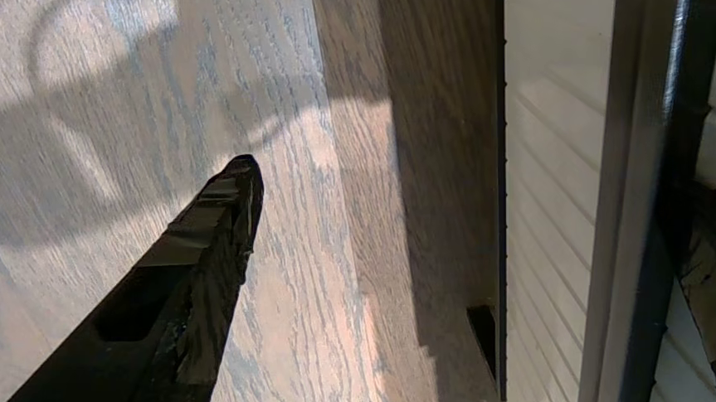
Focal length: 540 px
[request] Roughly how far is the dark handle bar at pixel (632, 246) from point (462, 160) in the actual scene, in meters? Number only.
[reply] 0.284
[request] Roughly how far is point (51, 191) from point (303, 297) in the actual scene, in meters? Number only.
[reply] 0.201
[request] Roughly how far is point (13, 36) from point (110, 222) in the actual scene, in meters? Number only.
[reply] 0.136
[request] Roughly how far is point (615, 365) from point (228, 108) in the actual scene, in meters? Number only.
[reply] 0.305
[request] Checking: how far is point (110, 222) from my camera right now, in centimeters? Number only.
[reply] 41.4
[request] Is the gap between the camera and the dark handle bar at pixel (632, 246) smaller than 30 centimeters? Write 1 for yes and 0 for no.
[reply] 1
